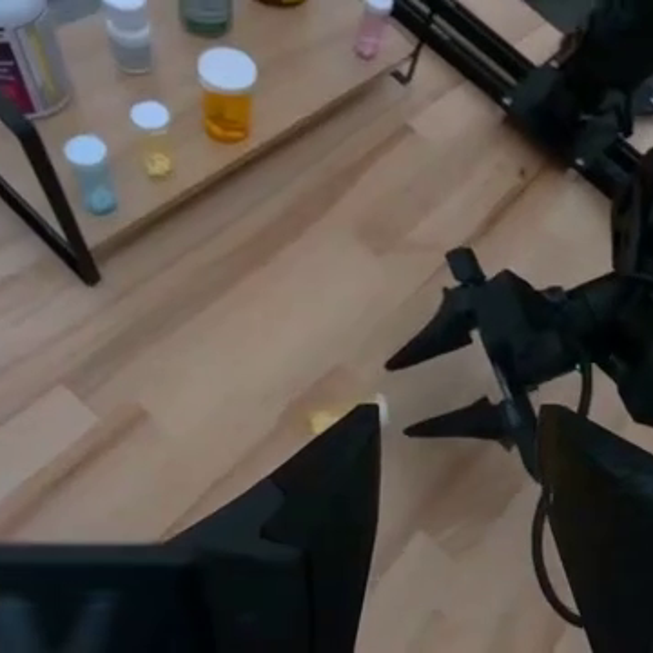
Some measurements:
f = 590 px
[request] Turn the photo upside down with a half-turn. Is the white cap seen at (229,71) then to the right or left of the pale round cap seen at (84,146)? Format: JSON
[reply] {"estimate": "left"}
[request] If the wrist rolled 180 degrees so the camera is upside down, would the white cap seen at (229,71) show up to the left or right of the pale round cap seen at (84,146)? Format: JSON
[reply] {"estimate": "left"}
